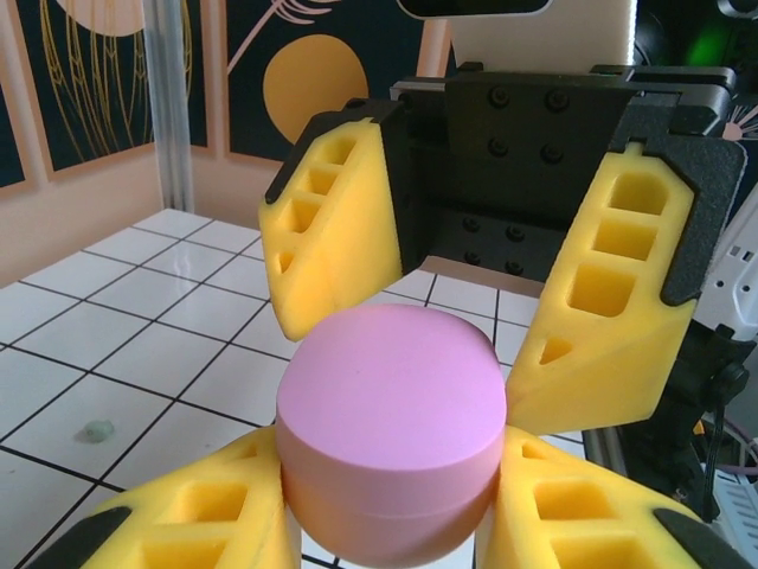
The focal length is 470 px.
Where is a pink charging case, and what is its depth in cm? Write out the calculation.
Pixel: (391, 397)
Opposite edges: (276, 436), (502, 436)
Size in pixels = 502 − 276 = 226 px
True size ≈ 3.5 cm
Distance from the camera = focal length × true size ÷ size in pixels = 470 × 3.5 ÷ 226 = 7.3 cm
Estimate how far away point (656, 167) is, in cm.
9.9
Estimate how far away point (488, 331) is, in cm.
62.4
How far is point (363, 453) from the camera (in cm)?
6.5
